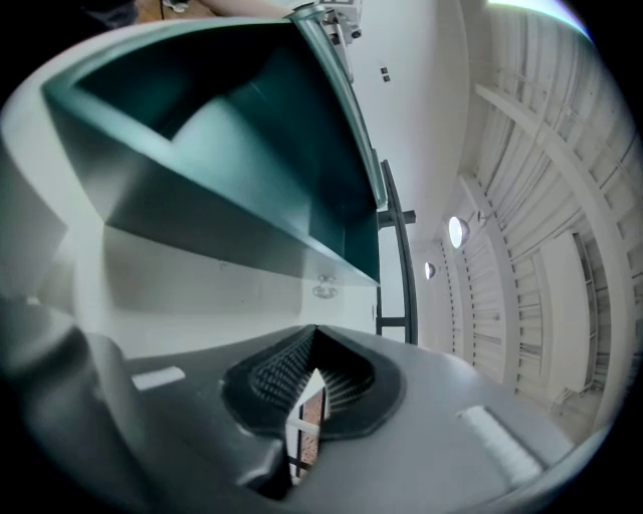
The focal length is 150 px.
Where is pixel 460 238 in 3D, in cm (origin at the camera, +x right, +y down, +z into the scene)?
(199.4, -23.7, 173.9)

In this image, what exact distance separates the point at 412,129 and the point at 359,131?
263.8 cm

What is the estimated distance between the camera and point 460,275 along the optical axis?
2.906 metres

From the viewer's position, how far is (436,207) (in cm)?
295.8

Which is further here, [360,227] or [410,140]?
[410,140]

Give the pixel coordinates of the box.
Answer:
(231, 131)

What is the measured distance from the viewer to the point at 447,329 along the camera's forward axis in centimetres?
349.2

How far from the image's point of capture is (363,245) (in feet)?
0.770

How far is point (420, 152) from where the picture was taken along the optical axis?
193.1cm

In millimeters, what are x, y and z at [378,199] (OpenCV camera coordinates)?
(82, -82, 208)

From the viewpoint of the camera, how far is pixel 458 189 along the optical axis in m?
2.408

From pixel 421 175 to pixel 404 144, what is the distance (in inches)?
29.55

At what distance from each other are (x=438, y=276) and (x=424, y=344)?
2146 millimetres

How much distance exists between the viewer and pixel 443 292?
3.844 meters

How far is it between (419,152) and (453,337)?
492.5 centimetres

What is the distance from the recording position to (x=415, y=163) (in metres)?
2.125
